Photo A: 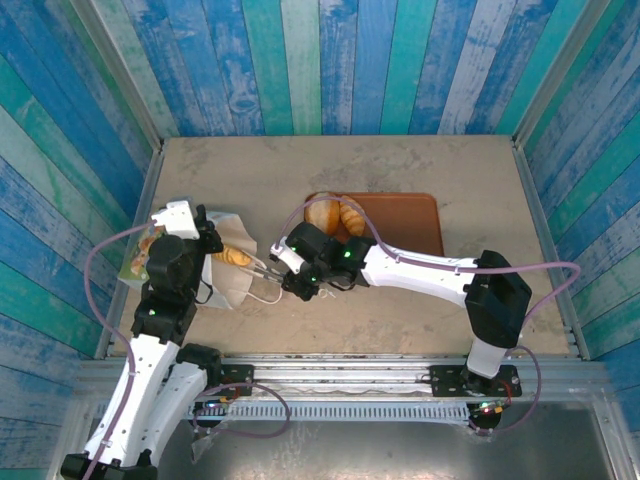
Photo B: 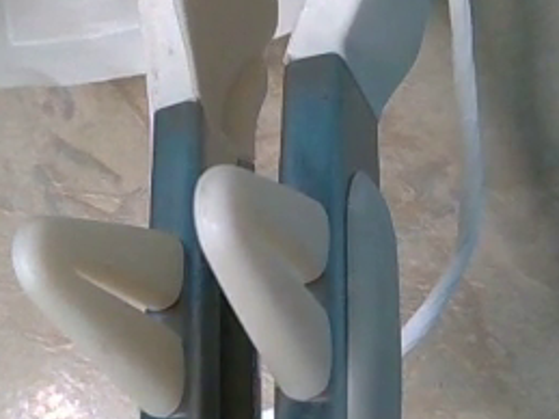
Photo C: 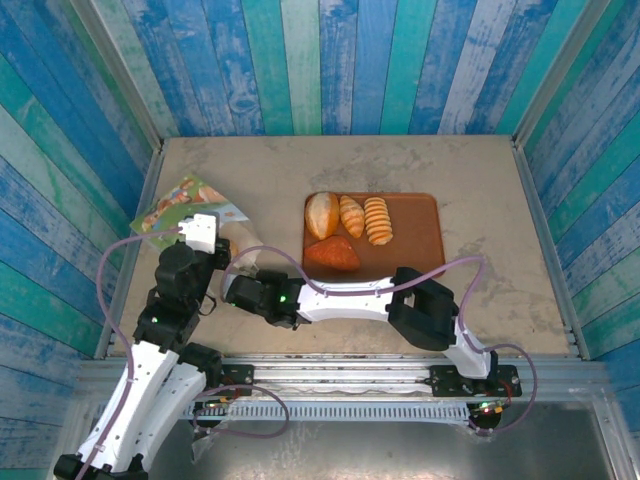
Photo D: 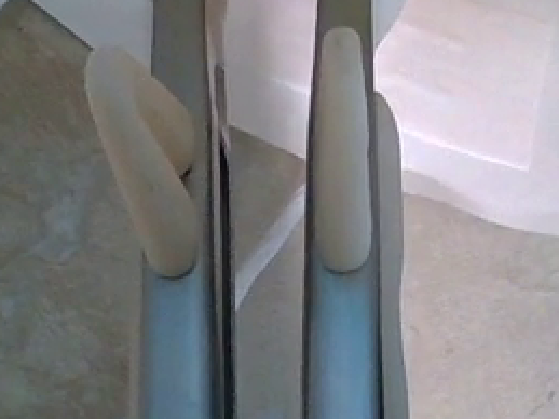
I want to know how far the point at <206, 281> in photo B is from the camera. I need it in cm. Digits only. 9.1
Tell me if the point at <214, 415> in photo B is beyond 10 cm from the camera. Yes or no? no
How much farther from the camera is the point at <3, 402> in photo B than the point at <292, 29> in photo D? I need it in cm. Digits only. 3.2
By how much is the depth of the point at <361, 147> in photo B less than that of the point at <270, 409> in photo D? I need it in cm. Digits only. 8.3
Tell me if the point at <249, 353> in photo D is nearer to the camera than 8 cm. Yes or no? no
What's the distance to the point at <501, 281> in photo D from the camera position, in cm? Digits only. 23.2
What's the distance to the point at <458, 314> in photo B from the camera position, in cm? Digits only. 20.8
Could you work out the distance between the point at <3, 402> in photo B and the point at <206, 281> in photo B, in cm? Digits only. 15.4
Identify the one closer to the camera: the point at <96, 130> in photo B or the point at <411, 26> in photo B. point at <411, 26> in photo B
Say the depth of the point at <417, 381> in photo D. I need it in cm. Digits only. 20.9
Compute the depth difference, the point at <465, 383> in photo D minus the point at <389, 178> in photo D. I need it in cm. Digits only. 12.6
